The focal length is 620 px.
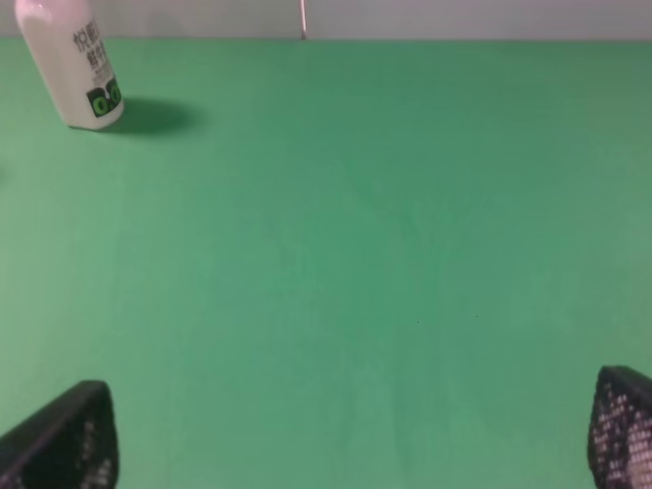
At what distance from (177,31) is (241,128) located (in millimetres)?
183

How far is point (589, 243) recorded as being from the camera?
18.42 inches

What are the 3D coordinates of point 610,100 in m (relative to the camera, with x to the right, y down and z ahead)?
(0.264, -0.136, 0.585)

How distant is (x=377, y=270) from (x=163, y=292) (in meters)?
0.155

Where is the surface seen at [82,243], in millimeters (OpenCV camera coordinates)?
(-187, -1, 476)

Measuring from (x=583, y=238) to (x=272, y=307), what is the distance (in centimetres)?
23.9

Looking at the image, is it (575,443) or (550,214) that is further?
(550,214)

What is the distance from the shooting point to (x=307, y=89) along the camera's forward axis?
0.606 m

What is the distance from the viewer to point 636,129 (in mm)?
555

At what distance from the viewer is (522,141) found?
54.8 centimetres

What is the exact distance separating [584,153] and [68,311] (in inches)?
16.93

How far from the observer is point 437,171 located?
1.718ft

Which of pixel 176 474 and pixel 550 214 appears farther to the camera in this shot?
pixel 550 214

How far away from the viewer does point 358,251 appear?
18.38 inches

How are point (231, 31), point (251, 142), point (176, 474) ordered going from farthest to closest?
1. point (231, 31)
2. point (251, 142)
3. point (176, 474)

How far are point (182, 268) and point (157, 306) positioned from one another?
3.6cm

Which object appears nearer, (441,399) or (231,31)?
(441,399)

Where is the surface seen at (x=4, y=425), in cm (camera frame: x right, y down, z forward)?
(-19.6, 10.9, 38.0)

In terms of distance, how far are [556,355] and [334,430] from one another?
15.3cm

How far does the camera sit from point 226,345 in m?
0.414

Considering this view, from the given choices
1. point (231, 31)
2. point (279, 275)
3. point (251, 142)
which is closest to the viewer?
point (279, 275)

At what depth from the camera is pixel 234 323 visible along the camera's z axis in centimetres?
42.5

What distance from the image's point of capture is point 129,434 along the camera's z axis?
1.228ft
